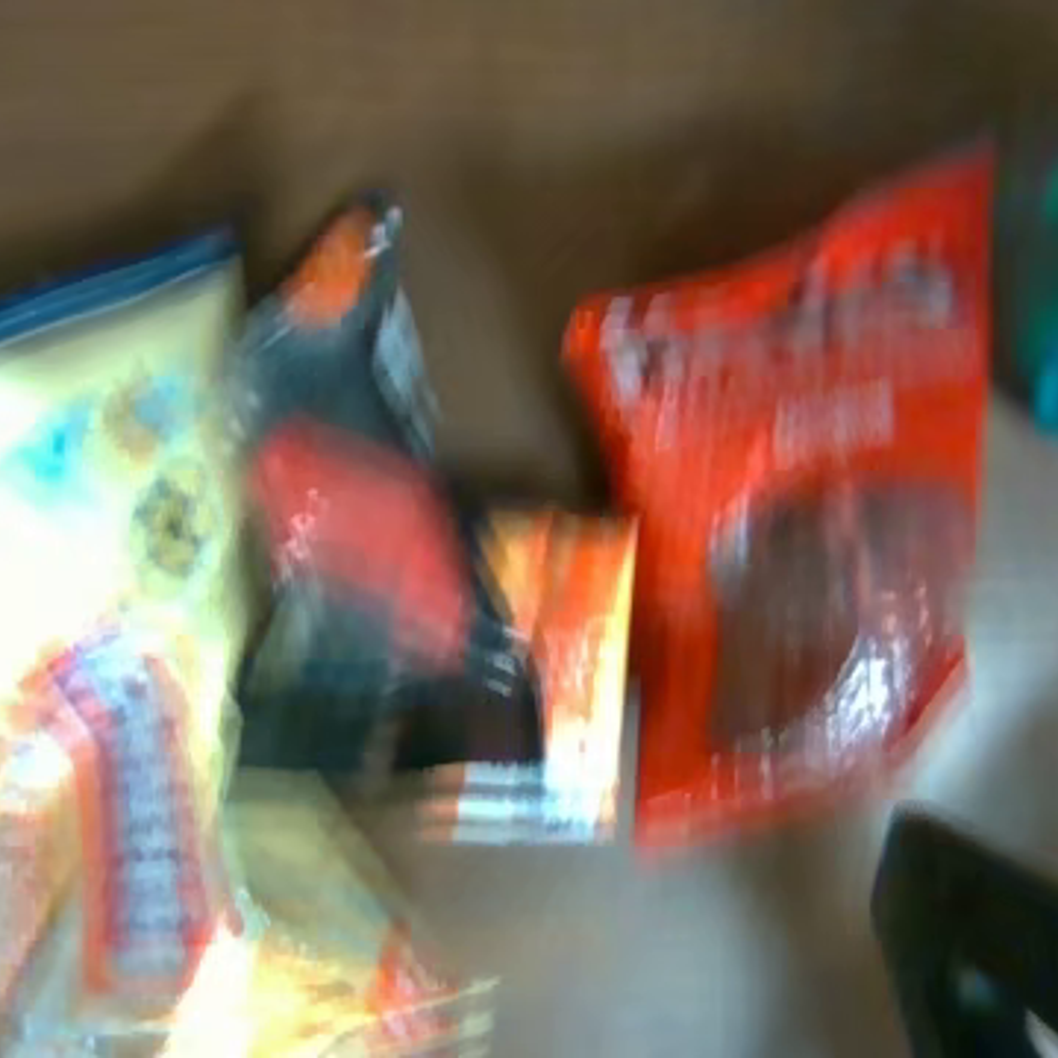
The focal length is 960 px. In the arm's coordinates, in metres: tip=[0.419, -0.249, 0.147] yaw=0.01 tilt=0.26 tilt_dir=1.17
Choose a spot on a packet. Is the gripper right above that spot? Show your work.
Packet: at (780, 377)
Going straight down, the gripper lands at: (355, 567)
Error right in the picture ≈ 0.095 m
Error up in the picture ≈ 0.042 m
Picture right, in the arm's axes = (cos(yaw), sin(yaw)) = (cos(0.01), sin(0.01)) = (1.000, 0.010)
Picture up, in the arm's axes = (-sin(yaw), cos(yaw)) = (-0.010, 1.000)
Move = error right × picture right + error up × picture up = 0.095 × (1.000, 0.010) + 0.042 × (-0.010, 1.000) = (0.095, 0.043) m
Target = tip + move = (0.419, -0.249) + (0.095, 0.043) = (0.514, -0.206) m
Length of the move = √(0.095² + 0.043²) = 0.104 m
Lined up (within 0.02 m)? 0.104 ≥ 0.02, so no
